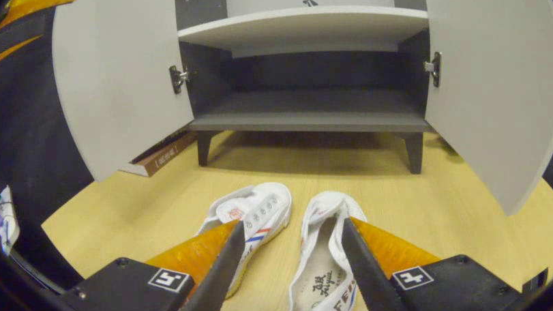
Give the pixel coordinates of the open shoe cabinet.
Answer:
(313, 112)

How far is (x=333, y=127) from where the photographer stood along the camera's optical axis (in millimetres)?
143

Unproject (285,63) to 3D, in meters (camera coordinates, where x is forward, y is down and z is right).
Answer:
(0.246, -0.127, 0.010)

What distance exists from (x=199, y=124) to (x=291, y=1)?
207 millimetres

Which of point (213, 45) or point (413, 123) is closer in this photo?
point (413, 123)

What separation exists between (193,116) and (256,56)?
0.131m

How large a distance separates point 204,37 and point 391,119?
17.1 cm

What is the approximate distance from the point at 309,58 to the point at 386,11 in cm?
14.3

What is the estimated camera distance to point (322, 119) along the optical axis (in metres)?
0.150

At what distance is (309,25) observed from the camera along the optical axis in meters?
0.141

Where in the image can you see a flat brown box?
[159,157]

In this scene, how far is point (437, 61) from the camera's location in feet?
0.312

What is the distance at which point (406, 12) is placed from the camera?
9.3 centimetres

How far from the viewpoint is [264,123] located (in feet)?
0.513

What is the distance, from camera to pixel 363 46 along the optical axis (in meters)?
0.205

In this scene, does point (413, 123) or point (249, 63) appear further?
point (249, 63)

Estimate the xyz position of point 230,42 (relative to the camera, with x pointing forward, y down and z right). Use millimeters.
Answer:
(192, -130, -49)

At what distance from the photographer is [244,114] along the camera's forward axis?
17.8 centimetres

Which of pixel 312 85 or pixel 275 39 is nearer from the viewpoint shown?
pixel 275 39
